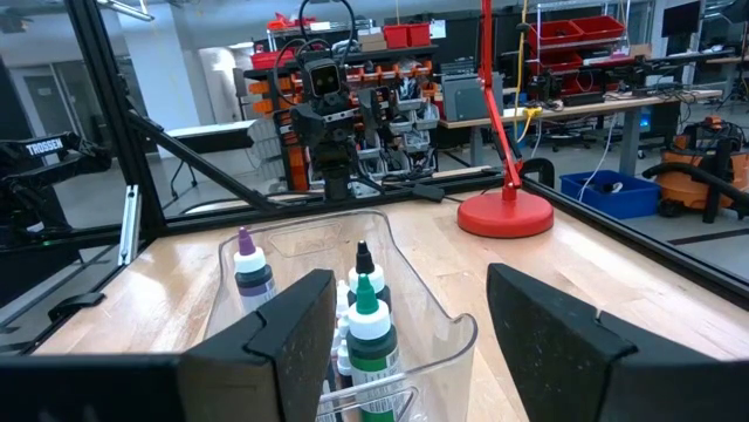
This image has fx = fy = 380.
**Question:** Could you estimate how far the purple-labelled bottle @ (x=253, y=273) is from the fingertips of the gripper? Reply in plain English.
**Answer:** My estimate: 237 millimetres.

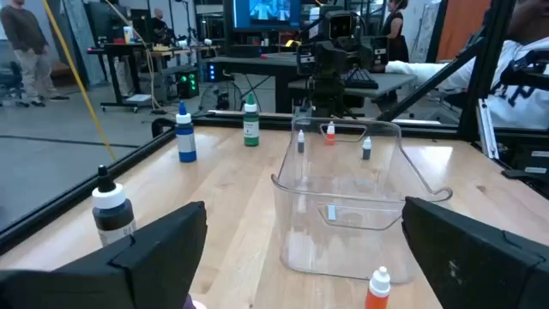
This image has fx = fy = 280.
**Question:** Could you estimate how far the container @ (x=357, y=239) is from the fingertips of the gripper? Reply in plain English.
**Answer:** My estimate: 192 millimetres.

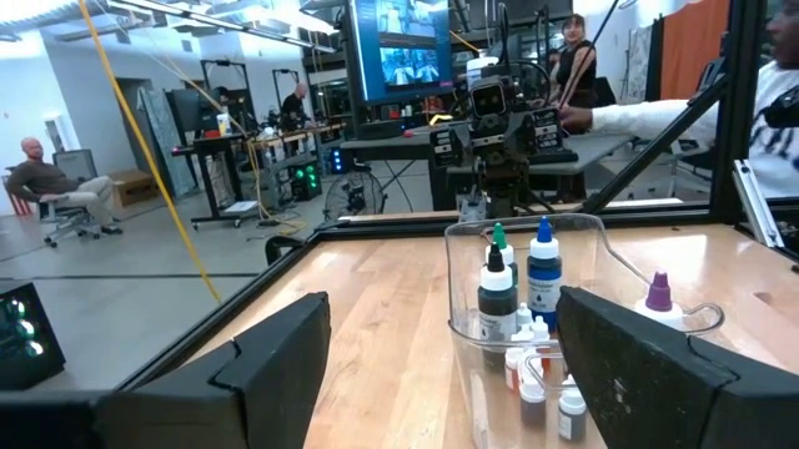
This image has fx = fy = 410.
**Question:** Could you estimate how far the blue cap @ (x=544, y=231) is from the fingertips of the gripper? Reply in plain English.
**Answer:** My estimate: 305 millimetres.

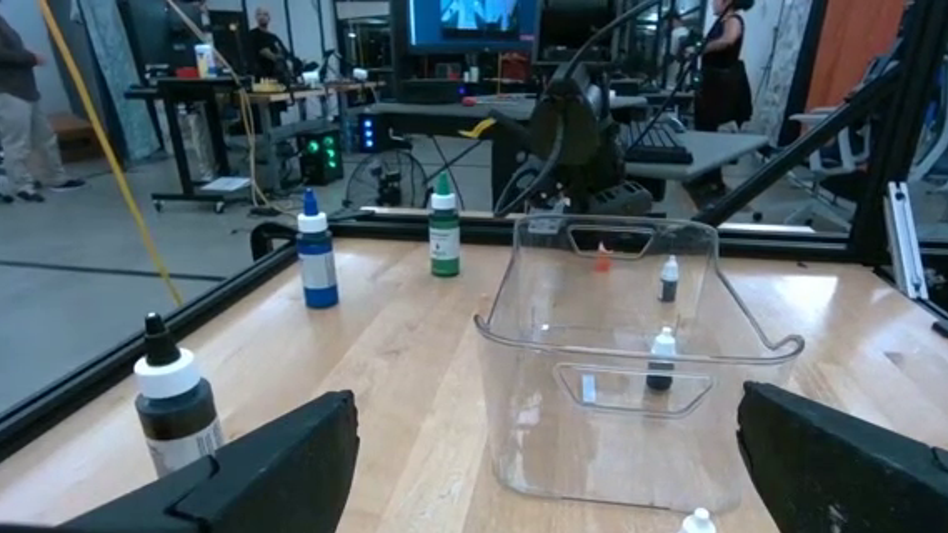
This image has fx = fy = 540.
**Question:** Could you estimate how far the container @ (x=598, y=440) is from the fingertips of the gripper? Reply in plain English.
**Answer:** My estimate: 181 millimetres.

